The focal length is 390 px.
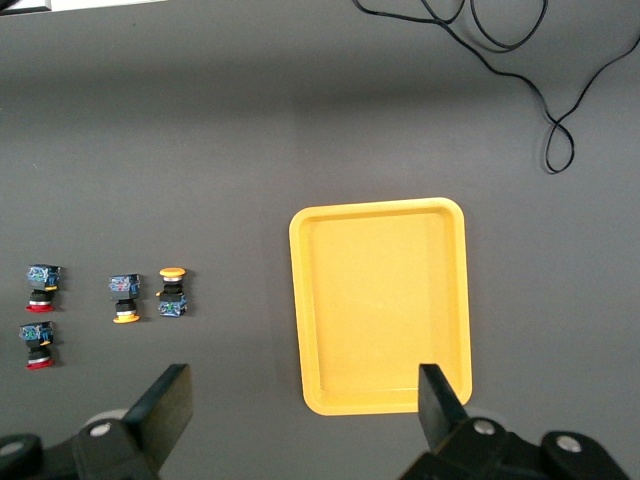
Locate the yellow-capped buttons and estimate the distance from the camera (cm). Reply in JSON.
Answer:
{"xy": [125, 298], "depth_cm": 63.9}

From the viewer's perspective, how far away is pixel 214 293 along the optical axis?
2.134ft

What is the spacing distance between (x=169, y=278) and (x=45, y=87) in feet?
1.27

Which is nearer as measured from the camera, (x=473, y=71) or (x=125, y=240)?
(x=473, y=71)

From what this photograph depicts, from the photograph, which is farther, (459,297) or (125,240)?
(125,240)

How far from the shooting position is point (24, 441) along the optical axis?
0.328 feet

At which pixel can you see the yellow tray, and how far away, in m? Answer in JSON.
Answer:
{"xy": [380, 306], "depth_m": 0.624}

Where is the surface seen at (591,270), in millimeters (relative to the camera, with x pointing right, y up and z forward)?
(417, -45, 595)

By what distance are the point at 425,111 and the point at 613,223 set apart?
335 mm

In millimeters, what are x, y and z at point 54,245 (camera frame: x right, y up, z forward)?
(-467, -7, 668)

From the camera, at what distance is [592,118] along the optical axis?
57.8 centimetres

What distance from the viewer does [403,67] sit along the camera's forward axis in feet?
1.95

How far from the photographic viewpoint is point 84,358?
0.68 meters

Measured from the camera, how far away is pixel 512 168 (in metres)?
0.59

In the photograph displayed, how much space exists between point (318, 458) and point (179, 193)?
50.6 cm

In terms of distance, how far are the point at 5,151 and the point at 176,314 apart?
0.41 metres

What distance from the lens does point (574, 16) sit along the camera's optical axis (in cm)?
56.9

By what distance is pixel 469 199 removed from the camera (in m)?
0.60
